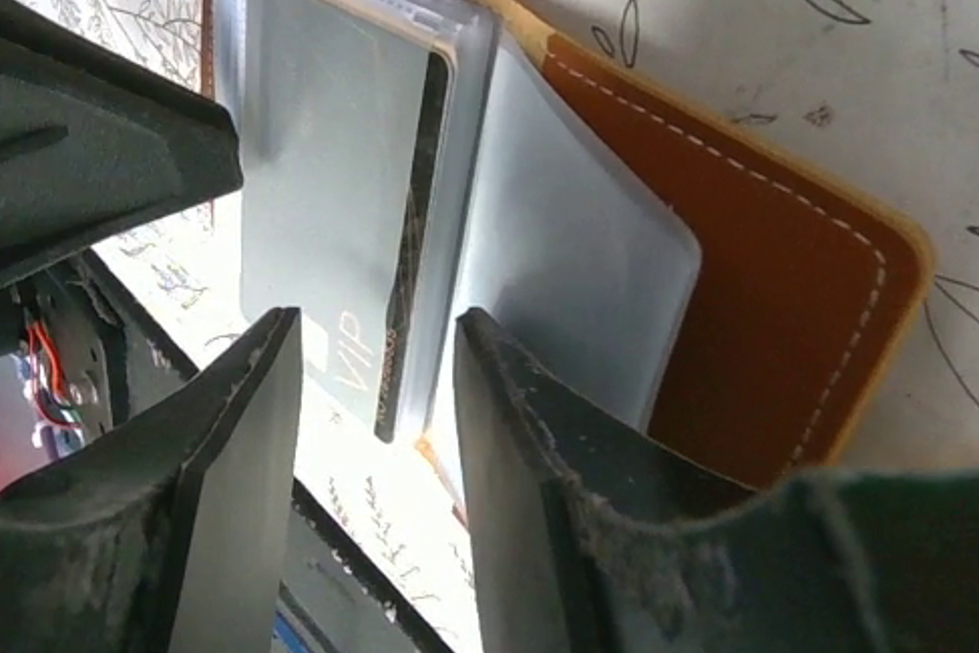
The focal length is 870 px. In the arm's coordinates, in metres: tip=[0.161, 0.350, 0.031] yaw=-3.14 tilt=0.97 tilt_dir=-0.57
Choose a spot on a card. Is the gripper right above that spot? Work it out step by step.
Card: at (411, 244)
Going straight down, the gripper lands at: (463, 288)
Error right in the picture ≈ -0.010 m
Error up in the picture ≈ 0.007 m
Picture right, in the arm's axes = (cos(yaw), sin(yaw)) = (cos(-3.14), sin(-3.14)) = (-1.000, -0.002)
Picture up, in the arm's axes = (-sin(yaw), cos(yaw)) = (0.002, -1.000)
Move = error right · picture right + error up · picture up = -0.010 · (-1.000, -0.002) + 0.007 · (0.002, -1.000) = (0.010, -0.007) m
Target = tip + move = (0.161, 0.350) + (0.010, -0.007) = (0.171, 0.343) m
Distance to move = √(0.010² + (-0.007)²) = 0.012 m
Lined up (within 0.02 m)? 0.012 < 0.02, so yes
